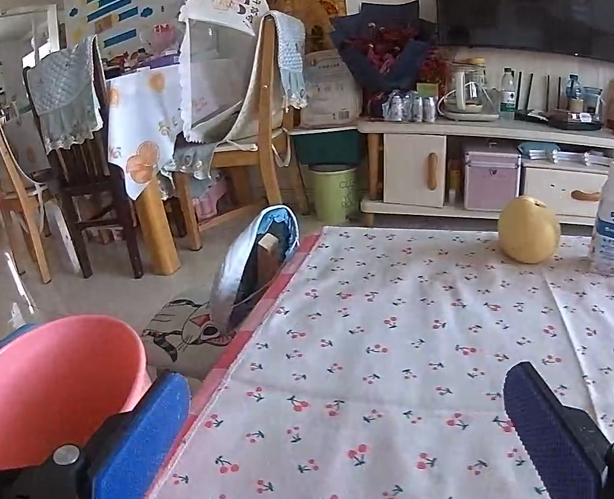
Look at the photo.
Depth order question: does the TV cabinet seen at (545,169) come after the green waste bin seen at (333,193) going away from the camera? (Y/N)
N
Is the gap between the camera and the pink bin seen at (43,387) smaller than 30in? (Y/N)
Y
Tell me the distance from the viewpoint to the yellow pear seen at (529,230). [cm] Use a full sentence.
In this image, the depth of the yellow pear seen at (529,230) is roughly 40.2cm.
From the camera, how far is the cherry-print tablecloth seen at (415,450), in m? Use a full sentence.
From the lens, the cherry-print tablecloth seen at (415,450) is about 0.233m away.
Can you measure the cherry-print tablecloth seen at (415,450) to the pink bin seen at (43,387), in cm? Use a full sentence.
A straight line from the cherry-print tablecloth seen at (415,450) to the pink bin seen at (43,387) would be 36.0cm long.
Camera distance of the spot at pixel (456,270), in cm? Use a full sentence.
The camera is separated from the spot at pixel (456,270) by 43.4cm.
